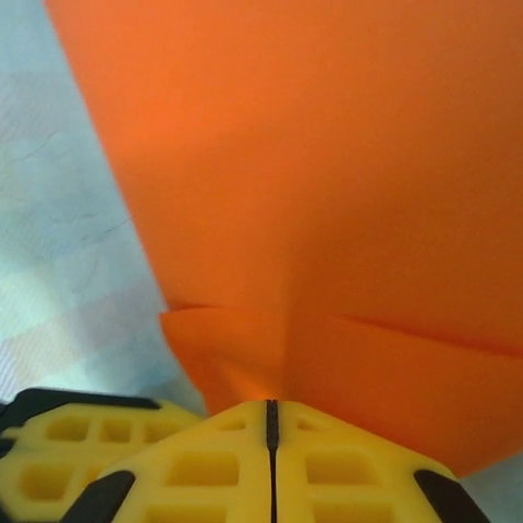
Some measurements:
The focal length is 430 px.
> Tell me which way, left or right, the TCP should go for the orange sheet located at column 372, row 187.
right
